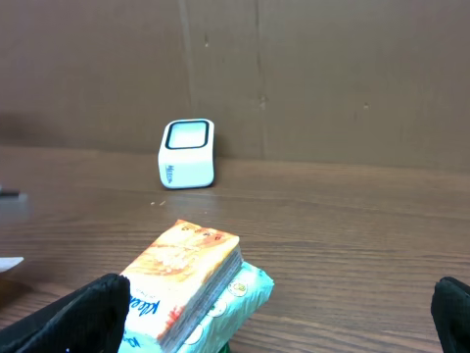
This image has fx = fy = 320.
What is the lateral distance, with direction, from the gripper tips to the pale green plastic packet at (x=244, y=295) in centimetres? Close to 2.4 centimetres to the left.
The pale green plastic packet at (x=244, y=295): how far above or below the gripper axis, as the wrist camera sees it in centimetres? The pale green plastic packet at (x=244, y=295) is 7.8 centimetres down.
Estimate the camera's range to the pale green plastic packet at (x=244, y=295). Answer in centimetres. Depth: 19.6 centimetres.
